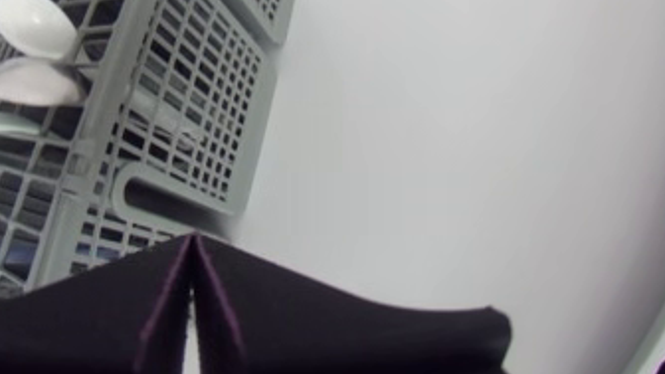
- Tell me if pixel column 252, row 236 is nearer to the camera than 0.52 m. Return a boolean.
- true
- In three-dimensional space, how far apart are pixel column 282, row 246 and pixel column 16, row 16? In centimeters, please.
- 15.9 cm
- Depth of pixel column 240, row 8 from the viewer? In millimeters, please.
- 200 mm
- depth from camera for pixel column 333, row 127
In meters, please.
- 0.231 m
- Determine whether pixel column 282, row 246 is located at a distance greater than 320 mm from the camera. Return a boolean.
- false
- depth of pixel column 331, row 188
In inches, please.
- 8.8 in
